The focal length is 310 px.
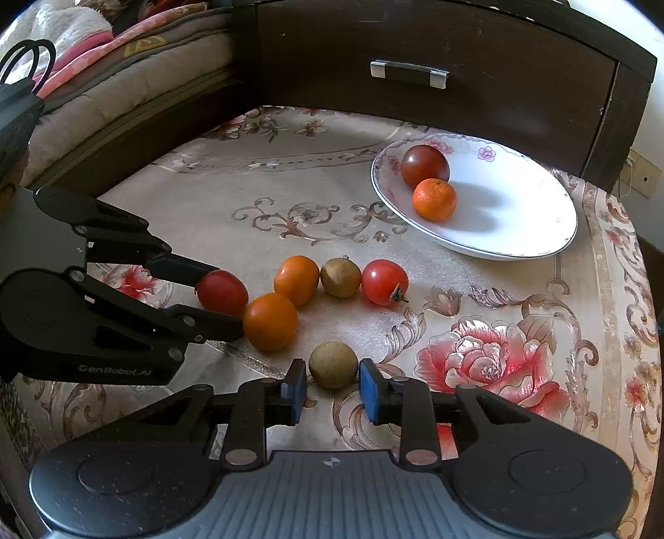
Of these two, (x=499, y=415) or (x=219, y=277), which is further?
(x=219, y=277)

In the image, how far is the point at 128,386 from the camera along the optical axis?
0.543 feet

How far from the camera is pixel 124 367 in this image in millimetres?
98

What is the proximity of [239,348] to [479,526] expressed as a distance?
17.2 centimetres

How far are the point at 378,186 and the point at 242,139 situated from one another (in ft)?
0.790

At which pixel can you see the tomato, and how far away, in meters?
[222,291], 0.183 meters

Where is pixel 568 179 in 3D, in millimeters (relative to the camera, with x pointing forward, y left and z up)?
(261, -270, 130)

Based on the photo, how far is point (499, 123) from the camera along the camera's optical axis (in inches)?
10.89

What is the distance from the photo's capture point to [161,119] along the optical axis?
13.08 inches

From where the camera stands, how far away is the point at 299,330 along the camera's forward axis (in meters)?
0.191

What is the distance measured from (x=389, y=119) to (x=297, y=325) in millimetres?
301

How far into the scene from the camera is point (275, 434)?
15.1 centimetres

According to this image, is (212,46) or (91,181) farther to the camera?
(212,46)

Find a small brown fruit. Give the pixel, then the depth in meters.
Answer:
(333,364), 0.145 meters

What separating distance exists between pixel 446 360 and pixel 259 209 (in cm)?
20.3

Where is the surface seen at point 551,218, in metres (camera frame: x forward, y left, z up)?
(0.213, -0.188, 0.064)

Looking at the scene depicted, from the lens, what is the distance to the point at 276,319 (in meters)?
0.174

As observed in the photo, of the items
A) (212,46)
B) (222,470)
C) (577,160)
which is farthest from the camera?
(212,46)

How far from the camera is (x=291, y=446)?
0.147m
